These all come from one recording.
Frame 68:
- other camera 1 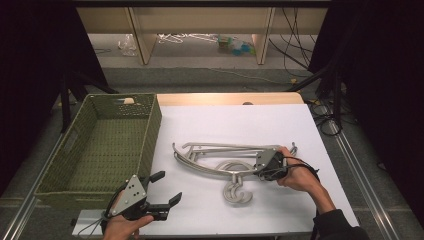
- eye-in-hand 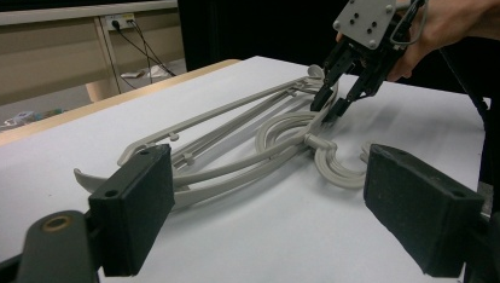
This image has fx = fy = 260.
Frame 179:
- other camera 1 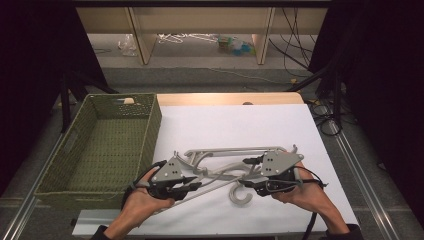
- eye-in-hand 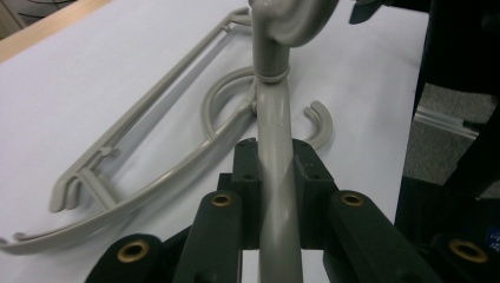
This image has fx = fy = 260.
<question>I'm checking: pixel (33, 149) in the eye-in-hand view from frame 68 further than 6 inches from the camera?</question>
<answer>yes</answer>
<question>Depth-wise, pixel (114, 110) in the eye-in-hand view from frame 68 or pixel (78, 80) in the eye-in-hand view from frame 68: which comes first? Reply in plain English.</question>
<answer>Pixel (114, 110) in the eye-in-hand view from frame 68.</answer>
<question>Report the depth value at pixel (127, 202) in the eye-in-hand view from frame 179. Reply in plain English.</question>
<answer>I'd say 8 inches.</answer>
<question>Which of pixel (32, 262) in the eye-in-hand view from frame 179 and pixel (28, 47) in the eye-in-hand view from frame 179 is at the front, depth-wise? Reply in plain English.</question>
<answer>It's pixel (32, 262) in the eye-in-hand view from frame 179.</answer>
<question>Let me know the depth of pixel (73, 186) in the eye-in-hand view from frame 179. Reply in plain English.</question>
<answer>8 inches, roughly.</answer>
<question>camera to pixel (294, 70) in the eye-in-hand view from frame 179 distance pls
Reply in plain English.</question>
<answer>The depth is 13 inches.</answer>
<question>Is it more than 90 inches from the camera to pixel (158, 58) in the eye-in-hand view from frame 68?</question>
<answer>no</answer>
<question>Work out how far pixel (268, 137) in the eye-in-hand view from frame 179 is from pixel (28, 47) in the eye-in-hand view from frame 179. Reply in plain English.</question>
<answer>Close to 18 inches.</answer>
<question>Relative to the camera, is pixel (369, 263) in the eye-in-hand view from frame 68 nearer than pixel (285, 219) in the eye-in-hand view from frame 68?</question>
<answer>yes</answer>
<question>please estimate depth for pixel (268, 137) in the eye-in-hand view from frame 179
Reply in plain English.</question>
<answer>It's roughly 4 inches from the lens.</answer>
